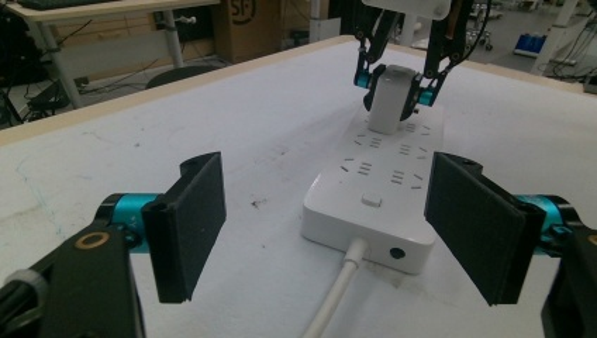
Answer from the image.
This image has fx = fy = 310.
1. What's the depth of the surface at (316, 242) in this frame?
21.6 cm.
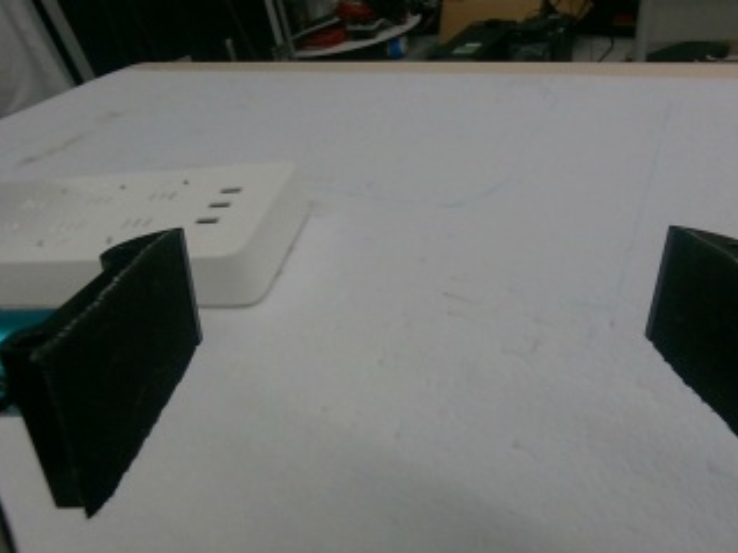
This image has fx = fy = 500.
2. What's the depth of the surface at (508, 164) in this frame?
29.2 cm.
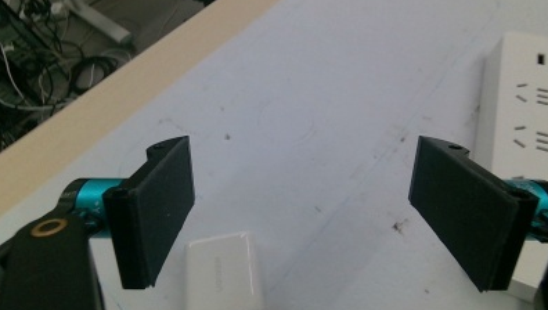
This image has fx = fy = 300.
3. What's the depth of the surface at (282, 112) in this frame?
27.6 cm.
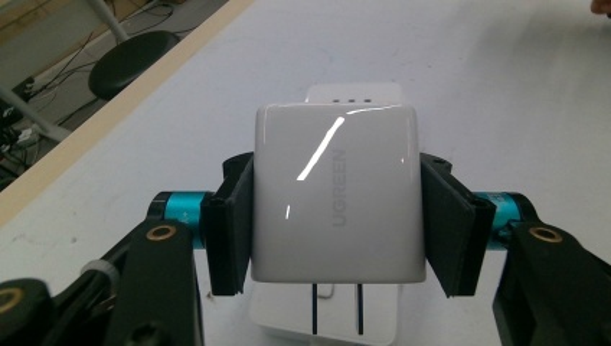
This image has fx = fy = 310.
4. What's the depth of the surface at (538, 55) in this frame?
31.0 cm.
